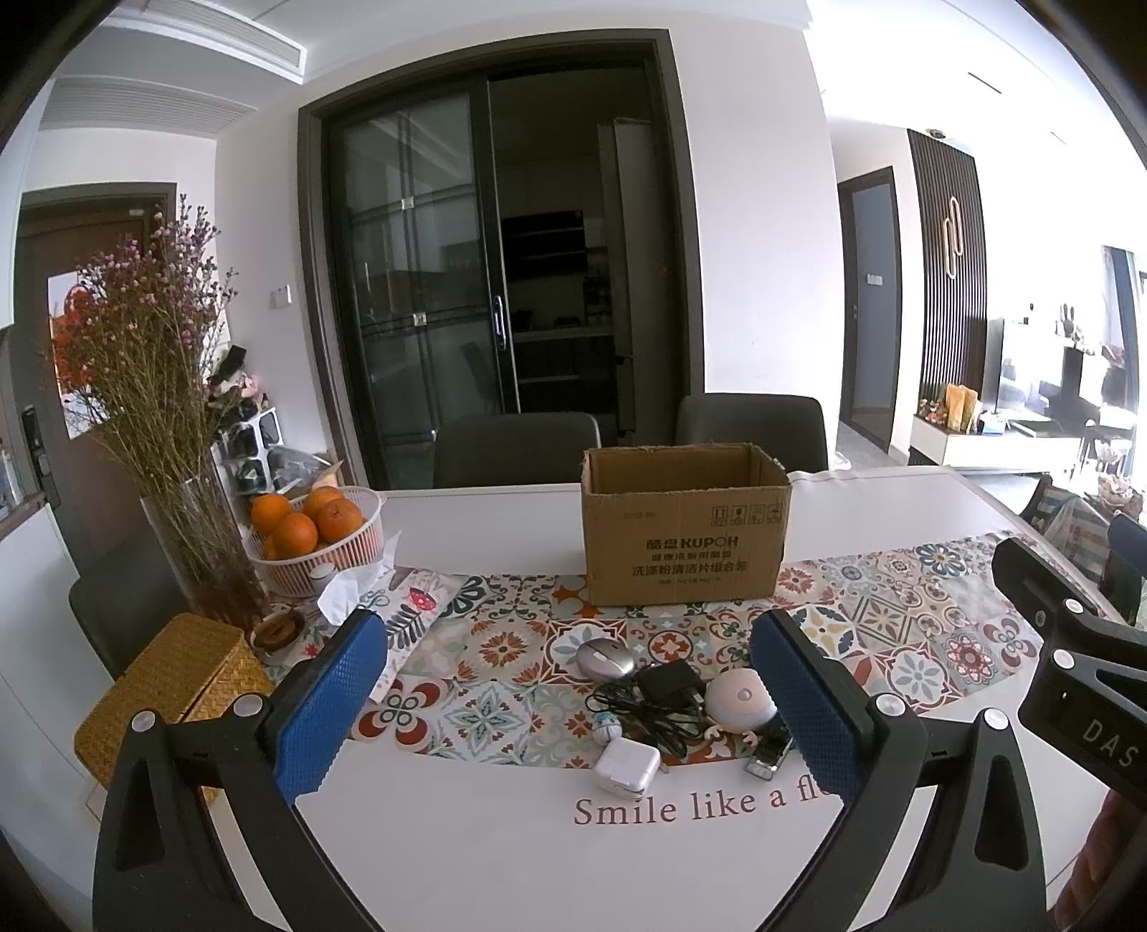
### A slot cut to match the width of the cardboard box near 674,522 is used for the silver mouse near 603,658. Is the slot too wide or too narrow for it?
Too wide

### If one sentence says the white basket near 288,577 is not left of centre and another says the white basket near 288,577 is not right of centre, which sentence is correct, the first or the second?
The second

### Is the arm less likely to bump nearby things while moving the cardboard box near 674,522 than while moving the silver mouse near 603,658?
No

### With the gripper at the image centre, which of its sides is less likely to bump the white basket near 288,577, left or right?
Right

